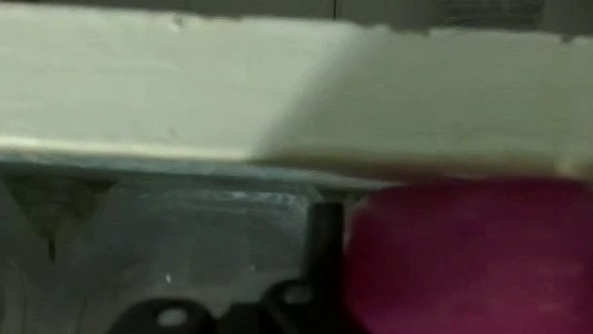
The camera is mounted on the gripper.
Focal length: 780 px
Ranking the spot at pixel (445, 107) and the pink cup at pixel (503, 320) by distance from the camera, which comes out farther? The pink cup at pixel (503, 320)
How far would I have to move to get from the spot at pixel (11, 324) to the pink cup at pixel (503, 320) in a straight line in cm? 13.3 cm
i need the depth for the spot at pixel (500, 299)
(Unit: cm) 14.2 cm
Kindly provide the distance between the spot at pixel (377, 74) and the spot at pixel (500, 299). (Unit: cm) 5.2 cm
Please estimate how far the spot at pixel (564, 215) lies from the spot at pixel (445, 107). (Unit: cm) 4.4 cm
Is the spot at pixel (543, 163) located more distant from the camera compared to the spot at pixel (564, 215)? Nope
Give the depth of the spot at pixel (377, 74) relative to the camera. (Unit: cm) 11.8 cm
